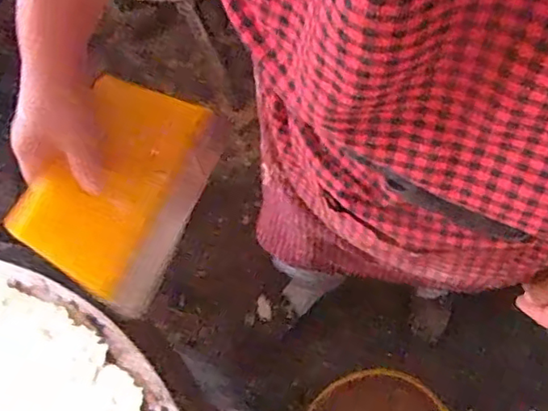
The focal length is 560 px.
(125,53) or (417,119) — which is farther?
(125,53)

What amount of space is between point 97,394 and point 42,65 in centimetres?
27.5

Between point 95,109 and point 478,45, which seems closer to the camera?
point 478,45

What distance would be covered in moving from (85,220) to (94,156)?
0.054 m

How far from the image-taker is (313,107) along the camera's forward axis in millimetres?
245

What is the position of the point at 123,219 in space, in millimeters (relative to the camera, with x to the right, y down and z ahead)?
(-127, 11, 521)

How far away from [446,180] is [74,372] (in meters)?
0.406

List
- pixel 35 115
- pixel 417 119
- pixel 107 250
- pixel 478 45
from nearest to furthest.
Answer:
pixel 478 45 → pixel 417 119 → pixel 35 115 → pixel 107 250

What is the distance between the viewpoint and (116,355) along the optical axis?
1.755ft

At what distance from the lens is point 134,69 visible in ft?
1.674

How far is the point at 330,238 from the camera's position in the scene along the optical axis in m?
0.626

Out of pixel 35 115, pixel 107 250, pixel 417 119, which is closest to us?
pixel 417 119

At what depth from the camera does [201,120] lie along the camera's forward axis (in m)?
0.551

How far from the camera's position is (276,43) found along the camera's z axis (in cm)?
26.4

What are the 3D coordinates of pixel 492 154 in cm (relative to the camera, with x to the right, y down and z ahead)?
(9.6, -2.2, 23.6)

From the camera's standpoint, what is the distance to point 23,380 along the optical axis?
0.539 meters

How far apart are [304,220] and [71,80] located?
0.271 metres

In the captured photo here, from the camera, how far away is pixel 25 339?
1.805 feet

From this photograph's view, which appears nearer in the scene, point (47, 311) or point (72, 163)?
point (72, 163)

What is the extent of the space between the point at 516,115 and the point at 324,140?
154 mm

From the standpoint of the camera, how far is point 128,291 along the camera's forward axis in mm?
521

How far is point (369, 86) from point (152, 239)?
0.361m

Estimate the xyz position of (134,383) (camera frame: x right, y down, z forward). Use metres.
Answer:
(-0.116, 0.152, 0.520)
